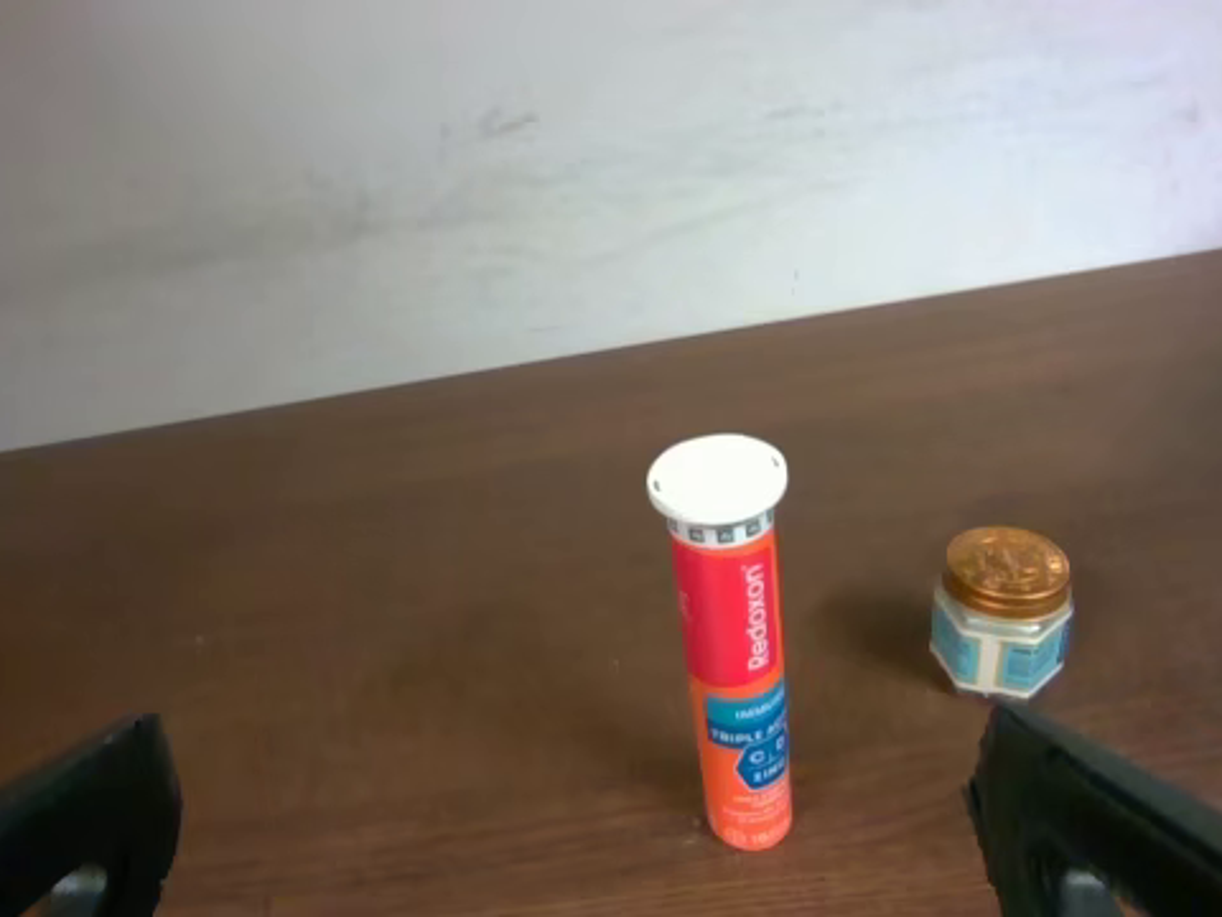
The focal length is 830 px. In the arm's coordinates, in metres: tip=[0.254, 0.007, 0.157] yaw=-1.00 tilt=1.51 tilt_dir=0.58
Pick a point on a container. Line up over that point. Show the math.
Container: pixel (719, 475)
Spot straight below the gripper: below the image
Offset right in the image ≈ 0.029 m
Offset up in the image ≈ 0.106 m
Image right, in the arm's axes = (cos(yaw), sin(yaw)) = (cos(-1.00), sin(-1.00)) = (0.540, -0.841)
Image up, in the arm's axes = (-sin(yaw), cos(yaw)) = (0.841, 0.540)
Move = offset right × image right + offset up × image up = 0.029 × (0.540, -0.841) + 0.106 × (0.841, 0.540) = (0.105, 0.033) m
Target = tip + move = (0.254, 0.007) + (0.105, 0.033) = (0.359, 0.040) m
Length of the move = √(0.105² + 0.033²) = 0.110 m
Lined up to begin with (within 0.02 m)? 0.110 ≥ 0.02, so no
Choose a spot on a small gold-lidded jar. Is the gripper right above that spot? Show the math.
Small gold-lidded jar: pixel (1001, 602)
Spot straight below the gripper: below the image
Offset right in the image ≈ 0.121 m
Offset up in the image ≈ 0.146 m
Image right, in the arm's axes = (cos(yaw), sin(yaw)) = (cos(-1.00), sin(-1.00)) = (0.540, -0.841)
Image up, in the arm's axes = (-sin(yaw), cos(yaw)) = (0.841, 0.540)
Move = offset right × image right + offset up × image up = 0.121 × (0.540, -0.841) + 0.146 × (0.841, 0.540) = (0.188, -0.023) m
Target = tip + move = (0.254, 0.007) + (0.188, -0.023) = (0.442, -0.016) m
Length of the move = √(0.188² + (-0.023)²) = 0.189 m
Lined up (within 0.02 m)? 0.189 ≥ 0.02, so no
